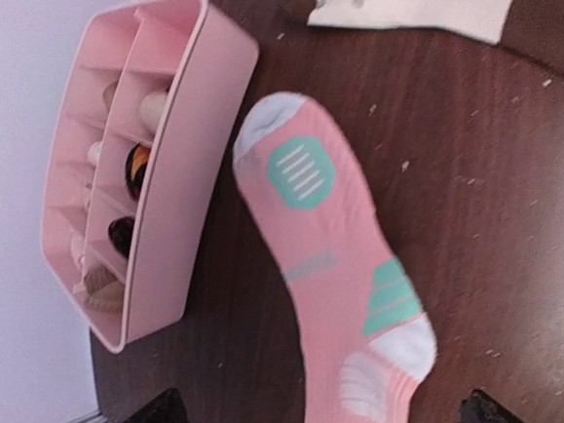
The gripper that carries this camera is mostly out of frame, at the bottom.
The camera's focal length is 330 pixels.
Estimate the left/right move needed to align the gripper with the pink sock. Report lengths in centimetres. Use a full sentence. With respect to the gripper tips, the lateral displacement of the pink sock is 3.0cm right.
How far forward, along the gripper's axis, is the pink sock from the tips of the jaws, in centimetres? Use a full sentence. To be level with the pink sock, the gripper must still advance 11.0cm.
